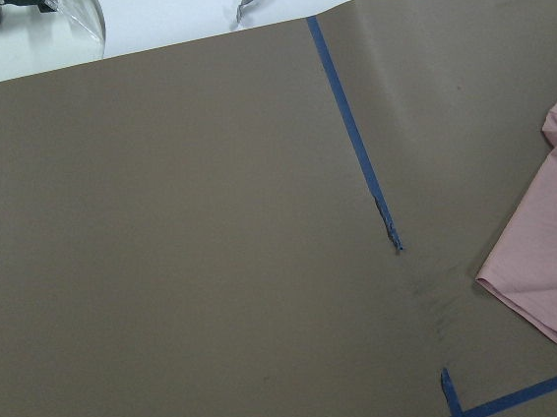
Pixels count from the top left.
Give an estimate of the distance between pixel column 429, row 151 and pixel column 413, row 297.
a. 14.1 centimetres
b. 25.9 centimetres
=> a
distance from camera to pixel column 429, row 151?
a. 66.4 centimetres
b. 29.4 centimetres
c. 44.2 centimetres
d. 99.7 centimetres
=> c
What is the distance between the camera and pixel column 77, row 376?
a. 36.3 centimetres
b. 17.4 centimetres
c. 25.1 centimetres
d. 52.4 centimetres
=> a
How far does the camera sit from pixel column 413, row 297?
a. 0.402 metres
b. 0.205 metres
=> a
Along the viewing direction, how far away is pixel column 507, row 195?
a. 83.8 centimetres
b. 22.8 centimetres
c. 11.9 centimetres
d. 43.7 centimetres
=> d
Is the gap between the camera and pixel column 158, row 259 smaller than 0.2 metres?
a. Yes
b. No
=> b
